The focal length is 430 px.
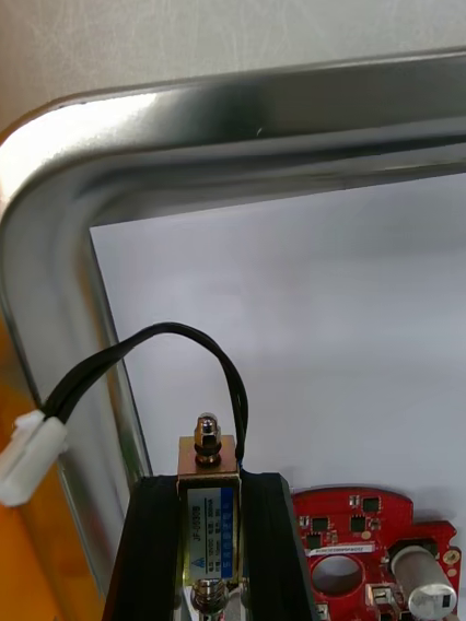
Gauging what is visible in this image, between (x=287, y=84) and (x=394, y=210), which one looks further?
(x=394, y=210)

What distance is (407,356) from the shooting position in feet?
0.44

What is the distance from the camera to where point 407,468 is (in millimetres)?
153

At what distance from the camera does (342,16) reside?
0.318 feet

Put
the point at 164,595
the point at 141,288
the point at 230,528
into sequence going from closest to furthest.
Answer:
1. the point at 164,595
2. the point at 230,528
3. the point at 141,288

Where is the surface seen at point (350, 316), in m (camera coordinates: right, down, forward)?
(0.034, 0.002, 0.128)

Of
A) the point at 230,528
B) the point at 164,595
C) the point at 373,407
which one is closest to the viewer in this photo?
the point at 164,595

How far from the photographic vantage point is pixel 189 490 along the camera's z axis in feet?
0.31

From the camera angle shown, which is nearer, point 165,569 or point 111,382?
point 165,569

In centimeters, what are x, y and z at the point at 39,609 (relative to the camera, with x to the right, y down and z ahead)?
(-7.1, 11.0, 16.0)

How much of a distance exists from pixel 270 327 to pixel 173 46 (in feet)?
0.26

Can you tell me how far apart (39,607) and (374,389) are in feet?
0.47

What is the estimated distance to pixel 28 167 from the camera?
0.08 metres

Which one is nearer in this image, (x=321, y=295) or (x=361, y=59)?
(x=361, y=59)

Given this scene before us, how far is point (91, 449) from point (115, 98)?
95mm

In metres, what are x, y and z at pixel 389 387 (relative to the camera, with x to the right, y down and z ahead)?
(0.049, 0.024, 0.139)

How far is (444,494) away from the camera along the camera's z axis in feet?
0.52

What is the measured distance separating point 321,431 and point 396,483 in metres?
0.04

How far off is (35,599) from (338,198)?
0.569 feet

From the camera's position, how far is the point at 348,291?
124mm

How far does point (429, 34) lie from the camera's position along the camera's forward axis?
10.0 centimetres

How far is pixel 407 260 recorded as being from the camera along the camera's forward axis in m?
0.12

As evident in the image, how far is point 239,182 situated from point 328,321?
49mm
